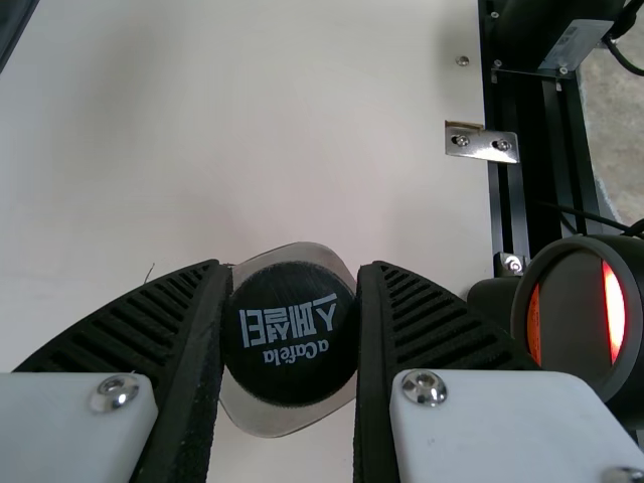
Taking depth into account, what's the distance between point (458, 185) and point (407, 181), in inches? Round it. Answer: 2 inches
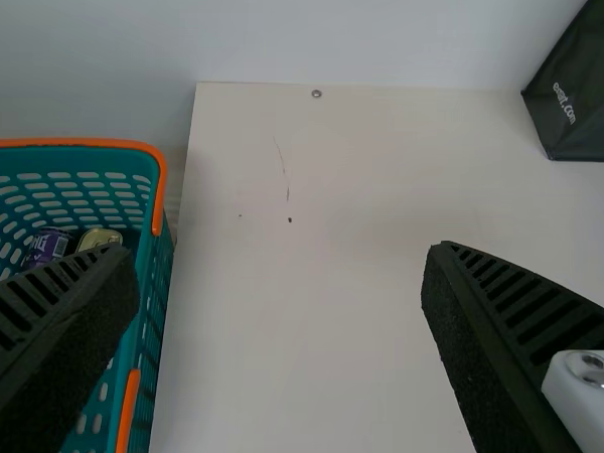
Taking depth into account, what's the distance between point (258, 46) and point (402, 173), in inches? Round it. Answer: 10 inches
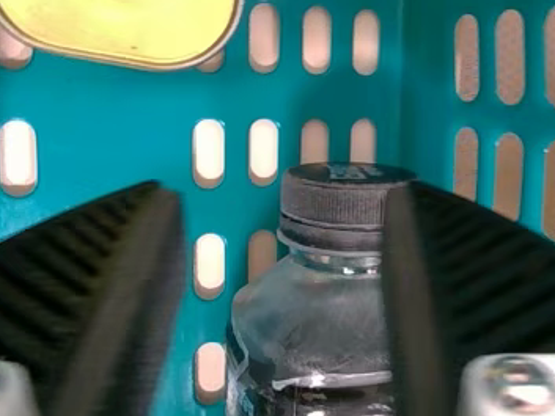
Taking depth into account, what's the distance between point (153, 121) and point (88, 167), in inches? Round it. Answer: 1 inch
